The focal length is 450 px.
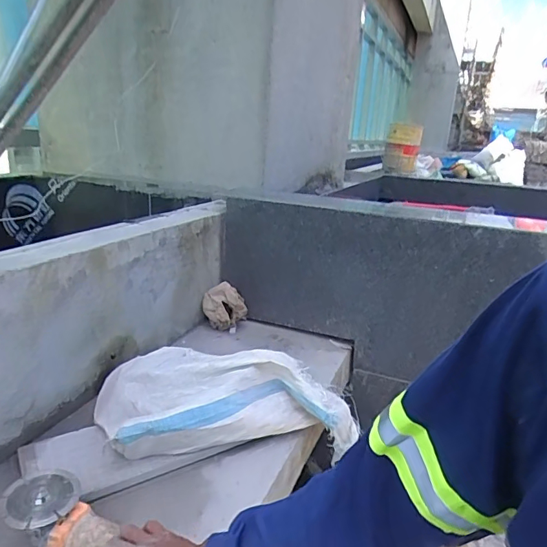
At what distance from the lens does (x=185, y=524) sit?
77.1cm

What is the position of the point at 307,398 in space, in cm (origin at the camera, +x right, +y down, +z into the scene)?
(7.3, 26.9, 96.8)

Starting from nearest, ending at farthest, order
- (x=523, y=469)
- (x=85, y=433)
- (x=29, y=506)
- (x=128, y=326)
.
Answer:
(x=523, y=469) < (x=29, y=506) < (x=85, y=433) < (x=128, y=326)

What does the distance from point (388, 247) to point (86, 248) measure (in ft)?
2.677

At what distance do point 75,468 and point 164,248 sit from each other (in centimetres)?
58.9

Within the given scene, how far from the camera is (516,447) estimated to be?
25.8 cm

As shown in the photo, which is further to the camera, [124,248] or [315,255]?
[315,255]

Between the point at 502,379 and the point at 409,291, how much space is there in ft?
3.542

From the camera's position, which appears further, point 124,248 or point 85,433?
point 124,248

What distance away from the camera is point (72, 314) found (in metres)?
0.955

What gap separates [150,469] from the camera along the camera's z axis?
0.830 metres

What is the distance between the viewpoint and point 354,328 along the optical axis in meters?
1.384

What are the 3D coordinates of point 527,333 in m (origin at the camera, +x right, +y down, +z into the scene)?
(0.140, 0.033, 0.248)

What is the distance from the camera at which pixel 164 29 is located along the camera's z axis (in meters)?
1.809

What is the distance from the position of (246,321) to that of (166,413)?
2.184 feet

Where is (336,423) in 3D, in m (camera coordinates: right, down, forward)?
(0.136, 0.322, 0.969)

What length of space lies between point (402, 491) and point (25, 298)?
72.8cm

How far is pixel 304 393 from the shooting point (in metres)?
0.967

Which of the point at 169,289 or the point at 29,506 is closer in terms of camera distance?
the point at 29,506

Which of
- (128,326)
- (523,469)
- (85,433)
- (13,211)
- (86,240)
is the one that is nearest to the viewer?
(523,469)

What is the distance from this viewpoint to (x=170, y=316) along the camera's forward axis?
130.9 cm

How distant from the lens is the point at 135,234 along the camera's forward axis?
3.717ft

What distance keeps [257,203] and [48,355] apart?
76.2 centimetres
